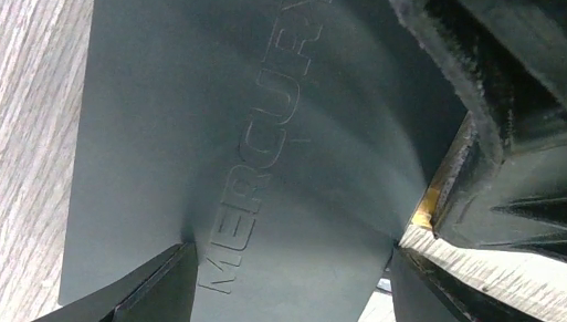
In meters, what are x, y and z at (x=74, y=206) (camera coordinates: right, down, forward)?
(-0.063, 0.014, 0.146)

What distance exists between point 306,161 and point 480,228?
0.050 meters

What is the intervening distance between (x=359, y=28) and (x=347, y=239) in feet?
0.203

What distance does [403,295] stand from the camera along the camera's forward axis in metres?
0.125

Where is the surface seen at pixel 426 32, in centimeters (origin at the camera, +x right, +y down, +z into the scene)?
(1.5, -1.3, 5.0)

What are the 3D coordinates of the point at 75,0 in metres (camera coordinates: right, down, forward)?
(-0.060, -0.046, 0.144)

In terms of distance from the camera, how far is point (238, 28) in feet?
0.396

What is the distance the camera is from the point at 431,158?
0.438 ft

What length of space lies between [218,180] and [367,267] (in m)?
0.054

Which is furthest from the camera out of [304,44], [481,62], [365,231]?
[365,231]

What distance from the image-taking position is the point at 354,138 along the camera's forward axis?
13.1 cm

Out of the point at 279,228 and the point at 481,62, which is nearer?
the point at 481,62

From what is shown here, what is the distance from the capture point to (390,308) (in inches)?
7.38

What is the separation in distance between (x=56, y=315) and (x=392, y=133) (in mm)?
91

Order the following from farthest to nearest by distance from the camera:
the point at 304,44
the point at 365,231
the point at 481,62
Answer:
the point at 365,231
the point at 304,44
the point at 481,62

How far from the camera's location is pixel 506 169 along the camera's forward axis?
0.079 meters

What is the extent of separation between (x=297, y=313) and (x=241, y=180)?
52mm

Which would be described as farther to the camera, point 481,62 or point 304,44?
point 304,44

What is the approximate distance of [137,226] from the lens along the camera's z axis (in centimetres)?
14.6

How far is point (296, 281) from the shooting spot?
151 mm

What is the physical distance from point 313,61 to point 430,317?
6.7 centimetres

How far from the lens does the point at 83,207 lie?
0.145 metres

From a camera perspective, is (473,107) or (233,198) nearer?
(473,107)
